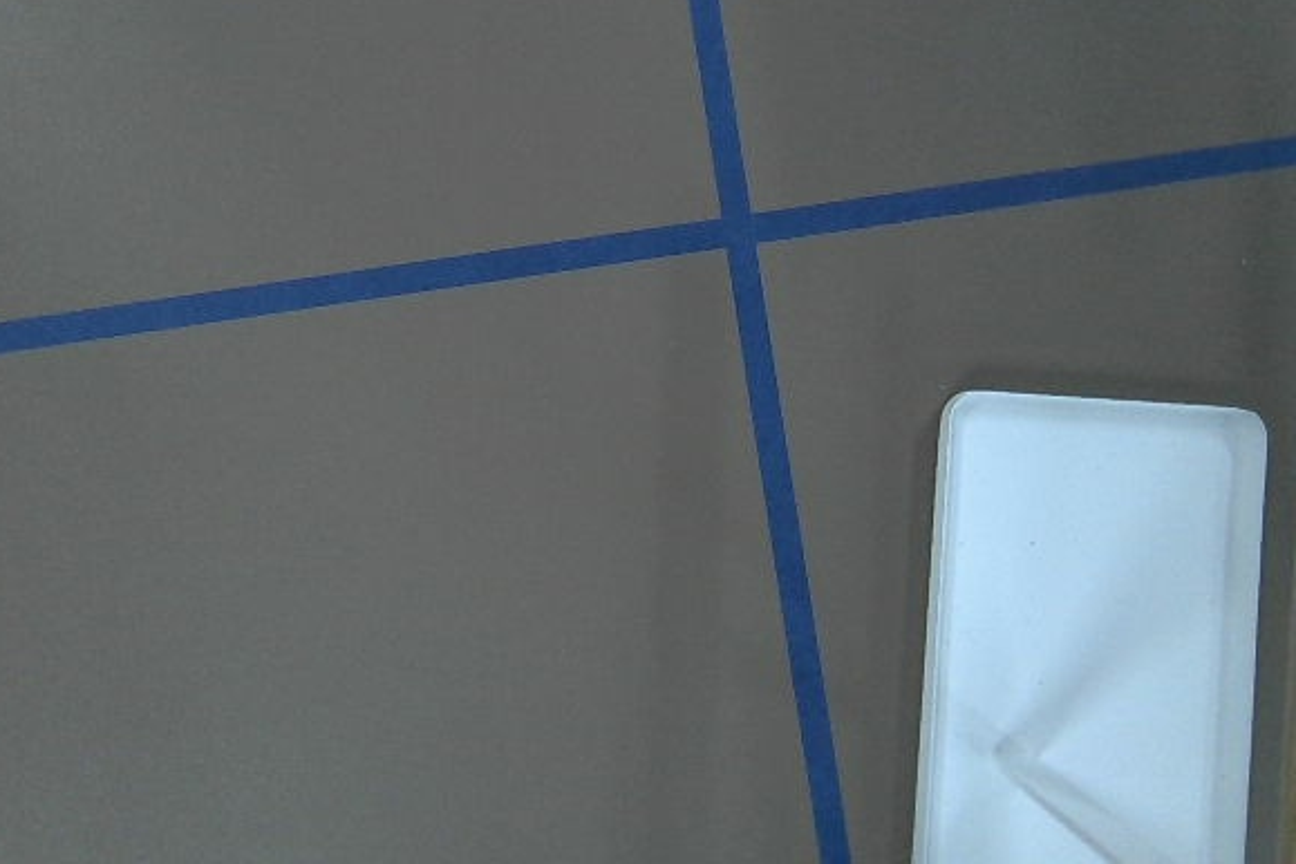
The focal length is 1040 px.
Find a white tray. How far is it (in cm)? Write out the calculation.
Location: (1095, 522)
Edge pixels: (927, 626), (1253, 645)
Apparent size = sqrt((1253 - 927)^2 + (645 - 626)^2) = 327 px
True size: about 11.1 cm
Depth = focal length * true size / apparent size = 1040 * 11.1 / 327 = 35.3 cm
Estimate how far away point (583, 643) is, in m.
0.341
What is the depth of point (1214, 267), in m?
0.351
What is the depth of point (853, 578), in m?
0.344
